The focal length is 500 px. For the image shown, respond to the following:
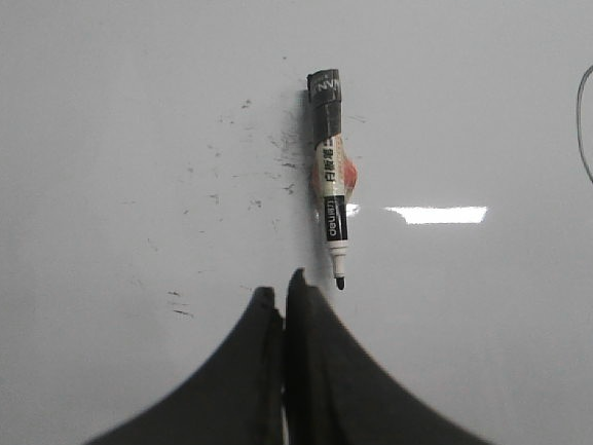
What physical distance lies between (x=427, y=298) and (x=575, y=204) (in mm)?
121

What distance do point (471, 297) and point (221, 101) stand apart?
213 mm

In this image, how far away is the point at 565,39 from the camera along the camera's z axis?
1.168 feet

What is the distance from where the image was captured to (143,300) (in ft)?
1.085

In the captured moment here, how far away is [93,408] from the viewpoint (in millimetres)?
319

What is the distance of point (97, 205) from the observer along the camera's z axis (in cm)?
33.4

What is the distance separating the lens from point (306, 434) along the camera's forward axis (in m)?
0.079

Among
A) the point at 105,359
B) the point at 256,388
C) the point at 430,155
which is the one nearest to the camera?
the point at 256,388

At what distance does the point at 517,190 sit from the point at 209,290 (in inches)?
8.60

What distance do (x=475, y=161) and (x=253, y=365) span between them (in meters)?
0.302

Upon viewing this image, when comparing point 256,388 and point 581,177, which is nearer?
point 256,388

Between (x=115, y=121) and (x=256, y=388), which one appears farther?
(x=115, y=121)

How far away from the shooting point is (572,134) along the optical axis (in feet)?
1.152

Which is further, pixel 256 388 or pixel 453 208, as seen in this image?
pixel 453 208

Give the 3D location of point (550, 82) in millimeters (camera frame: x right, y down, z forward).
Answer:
(177, -97, 354)

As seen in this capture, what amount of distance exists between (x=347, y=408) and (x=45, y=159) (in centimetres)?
32.4

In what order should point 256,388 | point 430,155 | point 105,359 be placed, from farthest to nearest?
1. point 430,155
2. point 105,359
3. point 256,388

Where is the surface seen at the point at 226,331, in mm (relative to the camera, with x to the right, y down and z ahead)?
(-46, 71, 330)

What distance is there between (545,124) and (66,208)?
0.329 m

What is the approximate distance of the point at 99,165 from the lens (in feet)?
1.101

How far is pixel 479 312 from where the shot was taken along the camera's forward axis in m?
0.336

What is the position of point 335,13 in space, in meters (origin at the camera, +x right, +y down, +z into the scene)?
(0.027, -0.146, 0.350)

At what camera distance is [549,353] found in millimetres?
335
